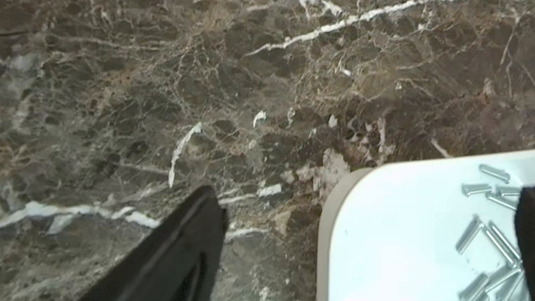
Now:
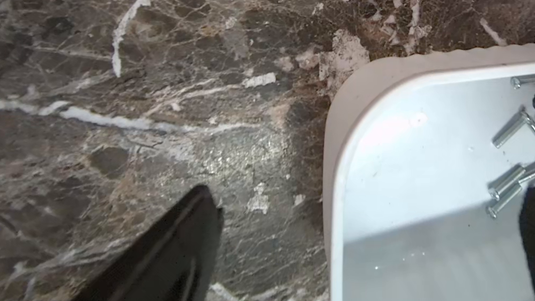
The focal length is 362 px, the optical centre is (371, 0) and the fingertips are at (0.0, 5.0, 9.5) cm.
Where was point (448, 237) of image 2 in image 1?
out of view
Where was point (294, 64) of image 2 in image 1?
[295, 177]
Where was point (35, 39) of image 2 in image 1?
[121, 157]
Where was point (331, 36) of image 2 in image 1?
[322, 154]
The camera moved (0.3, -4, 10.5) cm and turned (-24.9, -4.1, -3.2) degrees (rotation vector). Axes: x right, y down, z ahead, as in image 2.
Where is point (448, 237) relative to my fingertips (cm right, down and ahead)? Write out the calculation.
In image 1: out of view, so can't triangulate
Depth ≈ 26.0 cm
Right of the camera ≈ 5.6 cm
Down from the camera ≈ 16.0 cm
Offset = (right, down, depth) - fingertips = (5.6, 16.0, 26.0) - (0.0, 5.0, 9.5) = (5.6, 11.0, 16.5) cm
Between the fingers? no
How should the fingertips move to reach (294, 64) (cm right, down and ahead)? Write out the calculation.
In image 1: (295, 177)
Lens distortion: small, but non-square pixels can throw off triangulation
Depth ≈ 21.0 cm
Right of the camera ≈ -4.5 cm
Down from the camera ≈ 3.5 cm
Offset = (right, down, depth) - fingertips = (-4.5, 3.5, 21.0) - (0.0, 5.0, 9.5) = (-4.5, -1.5, 11.5) cm
Between the fingers? no
